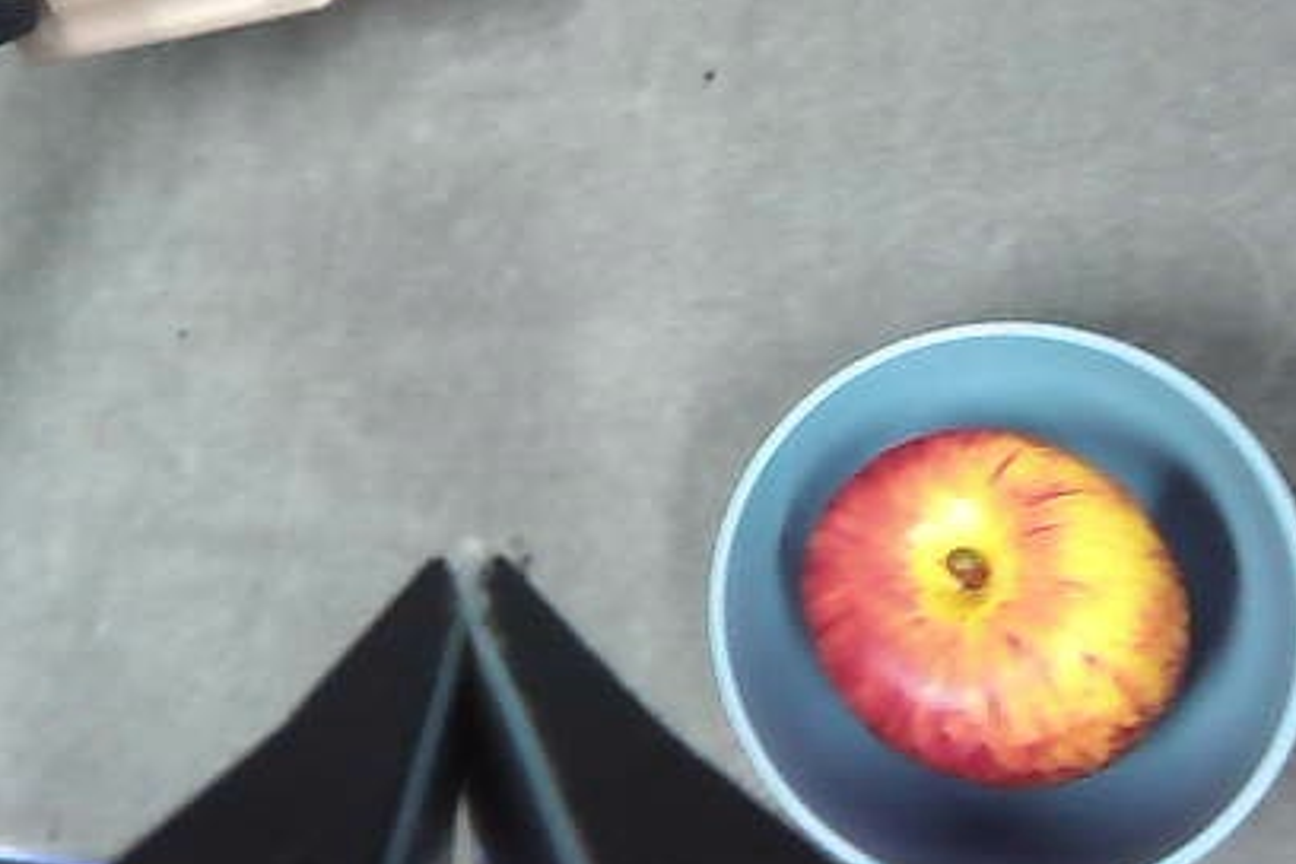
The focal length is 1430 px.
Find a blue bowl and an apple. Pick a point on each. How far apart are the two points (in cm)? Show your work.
Blue bowl: pixel (767, 516), depth ≈ 34.1 cm
Apple: pixel (992, 611), depth ≈ 28.6 cm
Gap across the image ≈ 3.5 cm
Depth gap = 34.1 - 28.6 = 5.5 cm
Total distance = sqrt(gap across the image^2 + depth gap^2) = sqrt(3.5^2 + 5.5^2) = 6.5 cm
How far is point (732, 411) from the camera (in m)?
0.405
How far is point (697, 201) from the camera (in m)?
0.433
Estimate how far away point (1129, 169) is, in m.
0.366
